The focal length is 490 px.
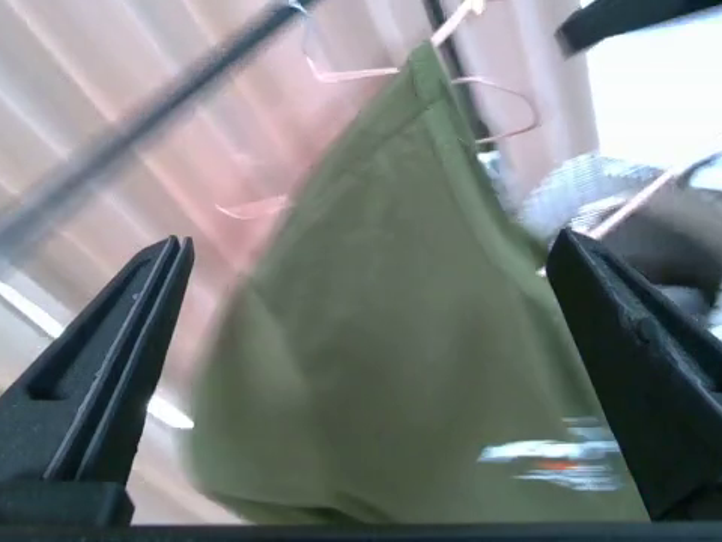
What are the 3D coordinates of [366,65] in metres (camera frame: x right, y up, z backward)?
(0.008, 0.373, -0.882)

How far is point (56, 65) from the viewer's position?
0.592m

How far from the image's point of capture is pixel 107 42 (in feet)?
2.035

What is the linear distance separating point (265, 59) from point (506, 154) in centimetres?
67.1

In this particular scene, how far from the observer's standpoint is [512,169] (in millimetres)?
1234

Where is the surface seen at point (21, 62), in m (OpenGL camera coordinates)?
(-0.417, 0.256, -0.569)

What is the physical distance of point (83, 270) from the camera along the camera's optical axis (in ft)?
2.214

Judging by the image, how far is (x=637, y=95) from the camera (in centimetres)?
131.3

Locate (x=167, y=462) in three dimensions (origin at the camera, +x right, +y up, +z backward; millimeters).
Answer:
(-340, -336, -837)

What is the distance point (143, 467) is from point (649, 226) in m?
1.134

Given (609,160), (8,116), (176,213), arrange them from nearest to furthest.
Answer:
1. (8,116)
2. (176,213)
3. (609,160)

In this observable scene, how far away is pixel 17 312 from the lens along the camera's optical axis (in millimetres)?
611

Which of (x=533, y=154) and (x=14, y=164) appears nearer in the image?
(x=14, y=164)

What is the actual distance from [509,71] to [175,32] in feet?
2.499

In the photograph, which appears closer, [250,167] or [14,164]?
[14,164]

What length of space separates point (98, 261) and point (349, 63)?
0.533 m

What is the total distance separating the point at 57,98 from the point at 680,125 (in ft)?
4.643

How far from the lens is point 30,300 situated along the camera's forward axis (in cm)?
61.7

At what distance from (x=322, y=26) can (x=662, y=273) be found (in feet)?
3.007

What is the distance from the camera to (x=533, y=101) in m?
1.207

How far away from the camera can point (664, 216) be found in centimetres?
104.2

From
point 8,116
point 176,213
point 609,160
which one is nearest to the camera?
point 8,116
